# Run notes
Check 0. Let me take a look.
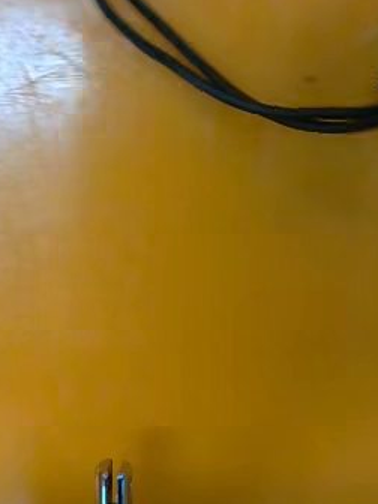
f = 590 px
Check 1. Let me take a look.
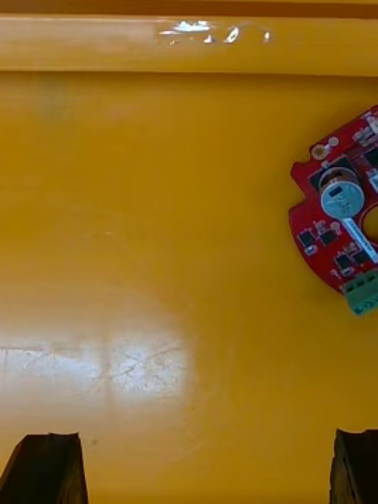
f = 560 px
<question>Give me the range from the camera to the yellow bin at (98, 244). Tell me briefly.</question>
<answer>It's roughly 244 mm from the lens.</answer>
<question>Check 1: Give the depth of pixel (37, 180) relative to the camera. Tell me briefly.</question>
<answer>Roughly 232 mm from the viewpoint.</answer>
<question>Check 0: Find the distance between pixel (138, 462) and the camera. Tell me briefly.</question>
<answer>Pixel (138, 462) sits about 105 mm away.</answer>
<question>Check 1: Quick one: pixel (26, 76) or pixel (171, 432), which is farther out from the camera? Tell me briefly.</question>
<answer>pixel (171, 432)</answer>
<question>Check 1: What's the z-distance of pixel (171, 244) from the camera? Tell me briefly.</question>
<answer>Looks like 242 mm.</answer>
